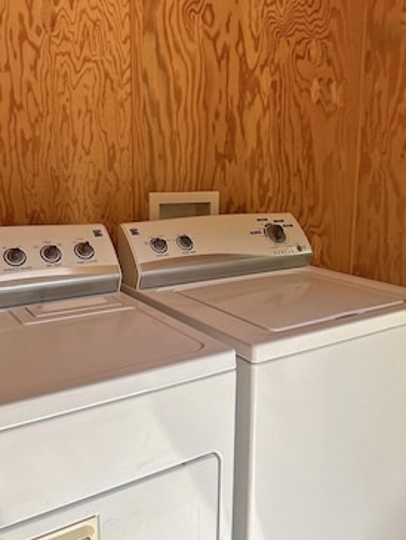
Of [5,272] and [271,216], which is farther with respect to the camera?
[271,216]

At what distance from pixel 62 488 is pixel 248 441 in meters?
0.40

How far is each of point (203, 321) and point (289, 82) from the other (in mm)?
1298

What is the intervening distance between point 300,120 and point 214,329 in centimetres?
131

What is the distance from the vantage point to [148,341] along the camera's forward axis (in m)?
1.09

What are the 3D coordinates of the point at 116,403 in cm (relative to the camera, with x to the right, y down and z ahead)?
(-15, 22, 91)

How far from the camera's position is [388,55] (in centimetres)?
225

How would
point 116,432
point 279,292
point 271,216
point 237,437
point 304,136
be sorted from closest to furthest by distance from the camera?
1. point 116,432
2. point 237,437
3. point 279,292
4. point 271,216
5. point 304,136

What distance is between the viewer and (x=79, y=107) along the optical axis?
65.7 inches

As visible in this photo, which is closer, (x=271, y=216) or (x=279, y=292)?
(x=279, y=292)

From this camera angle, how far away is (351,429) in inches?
51.1

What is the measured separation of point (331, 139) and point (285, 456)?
1540 mm

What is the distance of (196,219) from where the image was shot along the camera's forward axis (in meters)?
1.72

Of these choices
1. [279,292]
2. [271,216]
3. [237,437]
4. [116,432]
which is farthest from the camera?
[271,216]

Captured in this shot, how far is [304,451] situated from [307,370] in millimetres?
193

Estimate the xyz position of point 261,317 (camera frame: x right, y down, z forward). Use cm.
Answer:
(14, 11, 126)

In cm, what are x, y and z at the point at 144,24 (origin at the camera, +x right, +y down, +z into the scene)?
(-19, -81, 174)

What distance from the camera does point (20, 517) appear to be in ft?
2.76

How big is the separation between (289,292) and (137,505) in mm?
747

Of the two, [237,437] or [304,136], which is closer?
[237,437]

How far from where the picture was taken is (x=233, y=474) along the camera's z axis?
3.73 feet

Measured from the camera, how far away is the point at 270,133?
2120 millimetres

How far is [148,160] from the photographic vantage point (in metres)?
1.84
